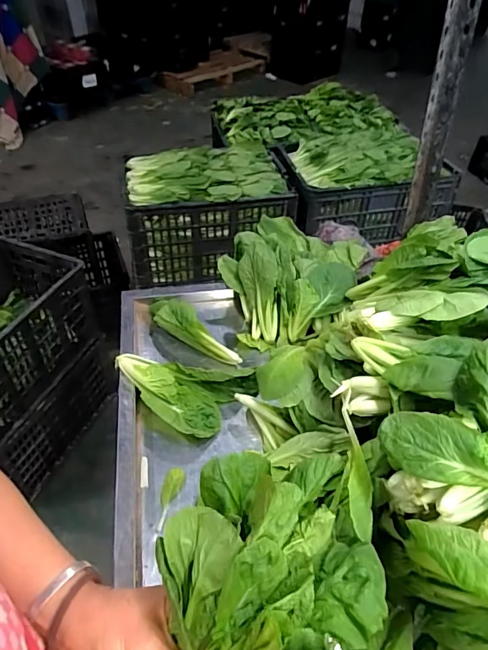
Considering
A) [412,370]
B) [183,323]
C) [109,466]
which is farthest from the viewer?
[109,466]

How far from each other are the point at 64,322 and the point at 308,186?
0.806 m

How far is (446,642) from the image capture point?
316mm

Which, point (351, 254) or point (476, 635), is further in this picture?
point (351, 254)

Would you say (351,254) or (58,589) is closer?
(58,589)

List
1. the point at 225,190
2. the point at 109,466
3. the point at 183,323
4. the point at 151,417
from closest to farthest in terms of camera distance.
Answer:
the point at 151,417, the point at 183,323, the point at 225,190, the point at 109,466

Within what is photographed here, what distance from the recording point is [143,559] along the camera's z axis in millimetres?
433

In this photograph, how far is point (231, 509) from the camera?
0.307 meters

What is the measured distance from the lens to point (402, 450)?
0.326 meters

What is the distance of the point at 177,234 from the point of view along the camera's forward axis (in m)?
1.253

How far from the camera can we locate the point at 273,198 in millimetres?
1216

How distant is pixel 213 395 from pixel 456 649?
1.143ft

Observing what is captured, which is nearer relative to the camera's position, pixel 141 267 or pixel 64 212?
pixel 141 267

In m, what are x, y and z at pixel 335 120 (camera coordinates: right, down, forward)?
(0.323, -0.721, 1.560)

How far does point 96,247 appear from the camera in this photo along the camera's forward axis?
1.895 metres

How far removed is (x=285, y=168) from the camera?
1.330m

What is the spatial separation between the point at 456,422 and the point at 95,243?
177.9 centimetres

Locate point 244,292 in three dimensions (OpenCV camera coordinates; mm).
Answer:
(0, -49, 672)

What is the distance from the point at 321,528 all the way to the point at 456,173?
1.291 metres

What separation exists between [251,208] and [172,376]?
777 millimetres

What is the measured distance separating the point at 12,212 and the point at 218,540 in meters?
1.602

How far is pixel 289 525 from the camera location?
0.296m

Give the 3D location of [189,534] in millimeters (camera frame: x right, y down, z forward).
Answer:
(-38, 144, 303)
